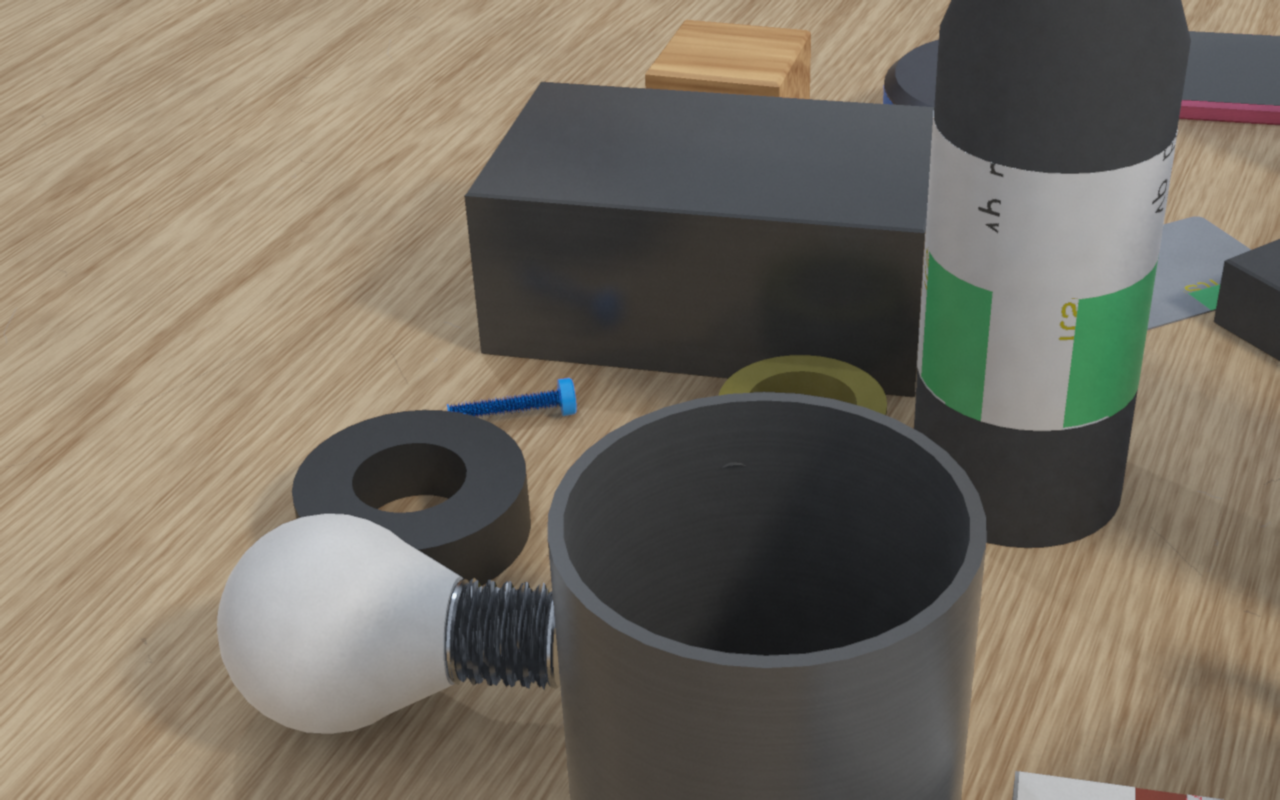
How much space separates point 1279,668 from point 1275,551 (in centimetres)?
4.7

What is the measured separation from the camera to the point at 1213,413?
20.72 inches

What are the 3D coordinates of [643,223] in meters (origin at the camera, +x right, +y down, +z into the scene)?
(0.001, -0.053, 0.525)

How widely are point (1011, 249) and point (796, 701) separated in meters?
0.168

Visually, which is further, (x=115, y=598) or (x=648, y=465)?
(x=115, y=598)

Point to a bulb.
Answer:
[370,626]

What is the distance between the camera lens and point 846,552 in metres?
0.377

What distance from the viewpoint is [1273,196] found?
2.087 feet

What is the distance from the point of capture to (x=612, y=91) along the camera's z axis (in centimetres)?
59.1

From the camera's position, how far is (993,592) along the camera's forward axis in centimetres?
46.3

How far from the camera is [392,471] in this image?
500mm

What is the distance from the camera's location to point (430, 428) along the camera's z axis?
502 millimetres

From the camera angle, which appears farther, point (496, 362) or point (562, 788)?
point (496, 362)

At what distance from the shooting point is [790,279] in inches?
20.65

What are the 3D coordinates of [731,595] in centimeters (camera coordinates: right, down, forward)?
(2.1, 4.4, 39.1)

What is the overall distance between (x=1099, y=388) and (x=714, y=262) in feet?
0.424

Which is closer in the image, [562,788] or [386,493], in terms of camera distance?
[562,788]

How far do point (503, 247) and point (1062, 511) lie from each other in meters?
0.189
